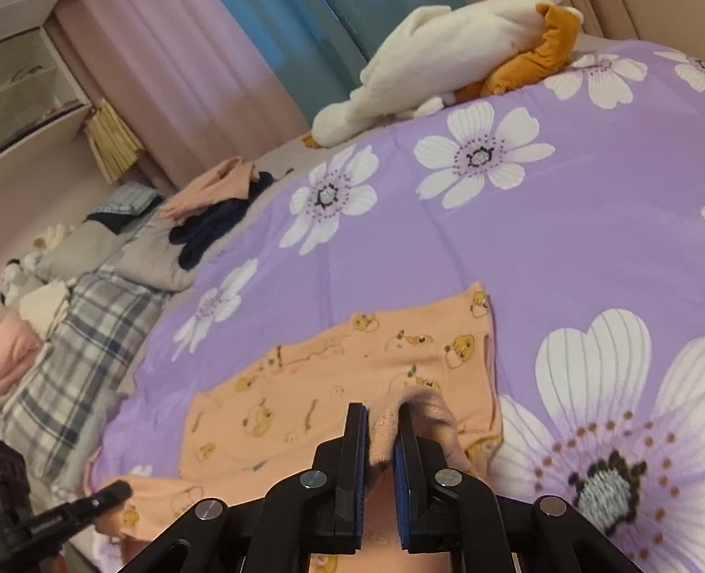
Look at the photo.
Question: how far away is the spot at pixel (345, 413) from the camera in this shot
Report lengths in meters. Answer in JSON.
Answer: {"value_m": 0.260}

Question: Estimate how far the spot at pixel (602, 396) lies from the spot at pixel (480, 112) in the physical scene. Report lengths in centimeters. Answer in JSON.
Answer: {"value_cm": 52.2}

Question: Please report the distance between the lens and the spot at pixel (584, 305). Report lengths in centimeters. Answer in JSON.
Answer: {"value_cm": 21.6}

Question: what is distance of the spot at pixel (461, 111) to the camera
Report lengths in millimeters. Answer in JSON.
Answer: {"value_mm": 535}

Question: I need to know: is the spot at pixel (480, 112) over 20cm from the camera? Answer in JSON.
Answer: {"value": true}

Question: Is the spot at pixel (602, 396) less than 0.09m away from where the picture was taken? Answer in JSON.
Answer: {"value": false}

